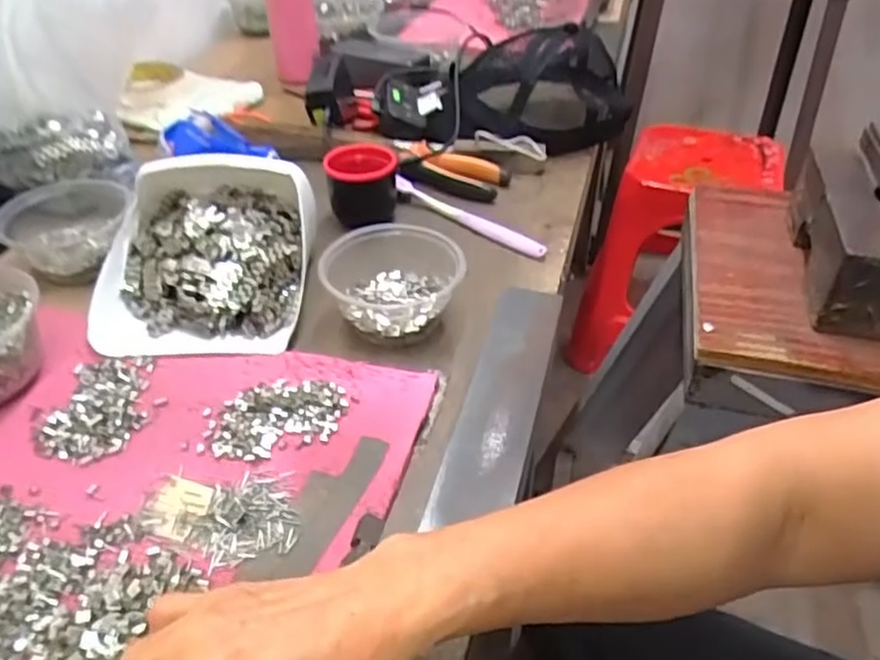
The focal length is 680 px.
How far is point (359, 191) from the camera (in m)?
0.610
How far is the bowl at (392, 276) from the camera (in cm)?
52.5
